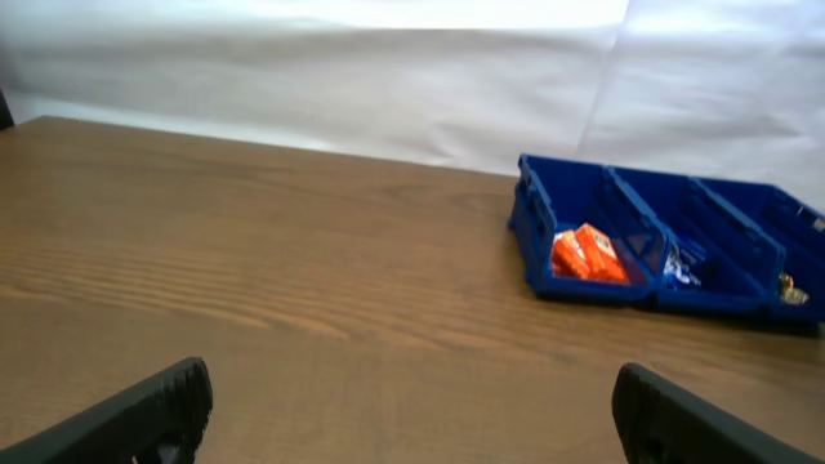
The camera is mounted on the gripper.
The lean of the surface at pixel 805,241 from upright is 3 deg.
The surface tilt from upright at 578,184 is 1 deg.
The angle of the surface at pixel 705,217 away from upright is 2 deg.
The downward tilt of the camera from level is 32 deg.
